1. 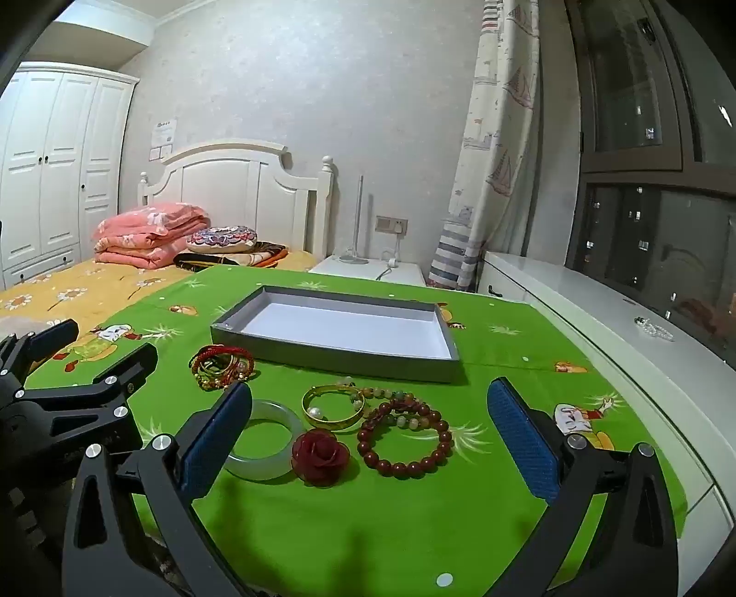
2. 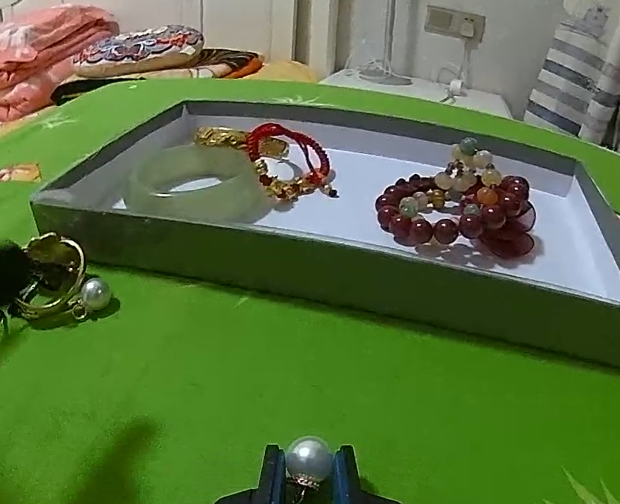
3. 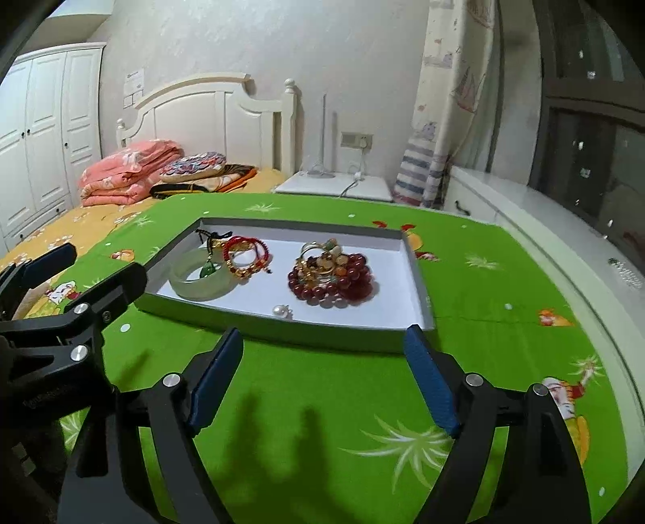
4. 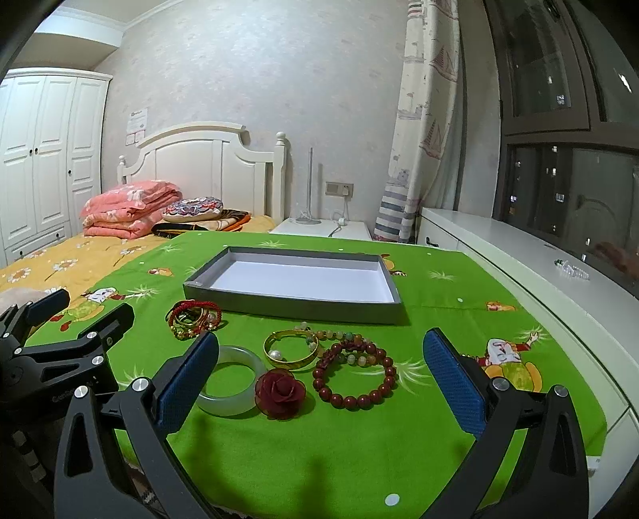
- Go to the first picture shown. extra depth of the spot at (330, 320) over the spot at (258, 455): 239 mm
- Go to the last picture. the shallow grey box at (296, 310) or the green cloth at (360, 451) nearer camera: the green cloth
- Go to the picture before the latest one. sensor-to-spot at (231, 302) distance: 235 mm
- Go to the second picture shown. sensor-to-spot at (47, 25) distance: 1185 mm
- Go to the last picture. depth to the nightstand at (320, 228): 1364 mm
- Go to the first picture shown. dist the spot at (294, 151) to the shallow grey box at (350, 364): 1545 mm
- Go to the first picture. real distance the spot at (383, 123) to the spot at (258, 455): 1622 mm
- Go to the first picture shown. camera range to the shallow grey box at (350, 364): 303 mm
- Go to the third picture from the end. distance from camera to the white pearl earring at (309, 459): 111 mm
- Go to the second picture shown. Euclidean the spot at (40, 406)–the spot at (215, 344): 71 mm
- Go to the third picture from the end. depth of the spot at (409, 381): 156 mm
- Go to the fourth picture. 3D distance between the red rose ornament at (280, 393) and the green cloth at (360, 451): 80 mm
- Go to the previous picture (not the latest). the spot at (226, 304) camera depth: 231 mm
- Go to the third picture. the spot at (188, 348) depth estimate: 185 mm
